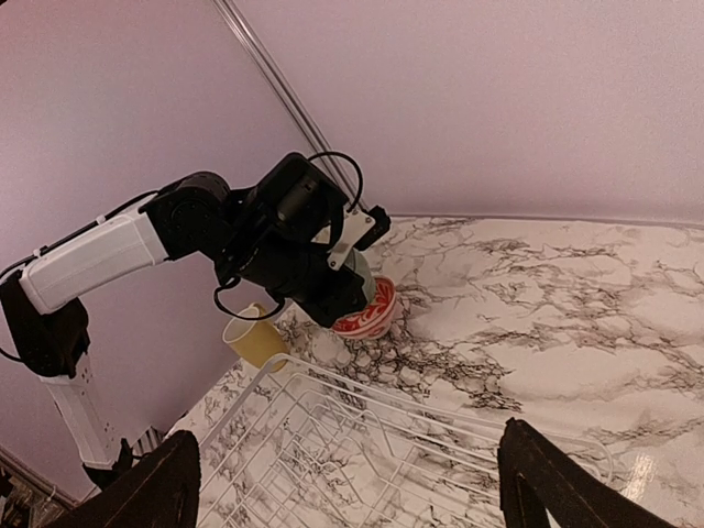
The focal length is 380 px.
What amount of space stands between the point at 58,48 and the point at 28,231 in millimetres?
364

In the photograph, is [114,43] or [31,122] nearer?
[31,122]

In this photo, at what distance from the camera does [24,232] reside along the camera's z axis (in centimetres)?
53.4

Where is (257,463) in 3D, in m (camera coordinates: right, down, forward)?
(-0.123, 0.291, 0.486)

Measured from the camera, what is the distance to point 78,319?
38.2 cm

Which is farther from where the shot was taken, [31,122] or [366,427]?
[31,122]

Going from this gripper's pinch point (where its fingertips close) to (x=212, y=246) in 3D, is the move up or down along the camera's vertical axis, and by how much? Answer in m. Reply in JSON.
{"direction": "up", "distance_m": 0.065}

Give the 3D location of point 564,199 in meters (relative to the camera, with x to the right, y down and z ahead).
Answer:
(0.355, -0.099, 0.533)

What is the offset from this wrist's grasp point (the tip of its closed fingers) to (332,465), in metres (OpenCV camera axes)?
(-0.014, 0.201, 0.331)

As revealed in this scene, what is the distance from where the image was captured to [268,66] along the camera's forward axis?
785 mm

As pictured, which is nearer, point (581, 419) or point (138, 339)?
point (581, 419)

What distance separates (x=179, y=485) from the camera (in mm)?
80

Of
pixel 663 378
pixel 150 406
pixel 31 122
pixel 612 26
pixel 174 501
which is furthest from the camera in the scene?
pixel 150 406

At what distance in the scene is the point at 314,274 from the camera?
0.386 metres

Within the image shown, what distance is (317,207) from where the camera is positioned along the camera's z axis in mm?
329

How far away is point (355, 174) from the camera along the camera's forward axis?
895 mm

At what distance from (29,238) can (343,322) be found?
603mm

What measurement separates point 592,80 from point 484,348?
372 mm

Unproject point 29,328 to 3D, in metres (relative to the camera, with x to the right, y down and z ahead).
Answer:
(-0.341, 0.072, 0.309)

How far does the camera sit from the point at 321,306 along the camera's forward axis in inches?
15.79

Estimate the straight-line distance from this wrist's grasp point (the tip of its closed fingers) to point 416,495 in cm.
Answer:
31.9

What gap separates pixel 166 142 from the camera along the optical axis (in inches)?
27.09

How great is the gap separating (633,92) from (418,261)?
0.450 meters

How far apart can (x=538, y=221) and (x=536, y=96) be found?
208mm

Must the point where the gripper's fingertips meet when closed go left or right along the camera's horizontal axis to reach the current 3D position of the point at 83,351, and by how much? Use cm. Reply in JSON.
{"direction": "left", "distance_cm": 33.2}

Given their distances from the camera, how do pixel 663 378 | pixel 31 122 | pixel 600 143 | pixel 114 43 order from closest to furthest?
pixel 663 378 → pixel 600 143 → pixel 31 122 → pixel 114 43

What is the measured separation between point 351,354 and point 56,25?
0.851 meters
